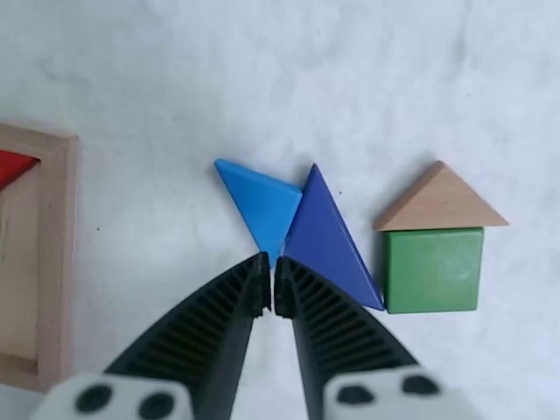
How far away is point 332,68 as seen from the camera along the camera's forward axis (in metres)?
0.14

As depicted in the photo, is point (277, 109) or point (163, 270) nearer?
point (277, 109)

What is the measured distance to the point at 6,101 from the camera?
14.6 cm

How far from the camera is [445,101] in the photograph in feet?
0.46

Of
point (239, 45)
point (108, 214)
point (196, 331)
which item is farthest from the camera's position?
point (108, 214)

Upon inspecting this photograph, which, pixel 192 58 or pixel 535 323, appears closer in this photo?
pixel 192 58

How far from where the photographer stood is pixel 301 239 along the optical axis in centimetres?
14.7

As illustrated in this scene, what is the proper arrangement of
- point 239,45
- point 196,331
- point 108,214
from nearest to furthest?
point 196,331 < point 239,45 < point 108,214

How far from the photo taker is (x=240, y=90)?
0.463 feet

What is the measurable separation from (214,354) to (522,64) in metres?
0.13

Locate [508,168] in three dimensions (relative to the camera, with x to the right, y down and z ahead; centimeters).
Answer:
(8.0, -1.5, 14.5)

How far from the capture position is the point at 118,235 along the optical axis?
16.1 centimetres

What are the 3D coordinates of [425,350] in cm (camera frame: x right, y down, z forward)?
(5.8, 6.0, 17.0)

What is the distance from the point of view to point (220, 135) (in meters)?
0.15

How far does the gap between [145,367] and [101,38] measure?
113 millimetres

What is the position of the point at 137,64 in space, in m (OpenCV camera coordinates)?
(-0.054, -0.052, 0.140)

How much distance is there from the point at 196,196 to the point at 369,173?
6.7 centimetres

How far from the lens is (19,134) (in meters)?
0.14

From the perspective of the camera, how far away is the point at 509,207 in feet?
0.49

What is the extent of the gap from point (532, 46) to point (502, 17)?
0.01 meters

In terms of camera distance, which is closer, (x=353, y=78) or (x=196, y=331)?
(x=196, y=331)

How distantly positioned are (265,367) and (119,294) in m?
0.07
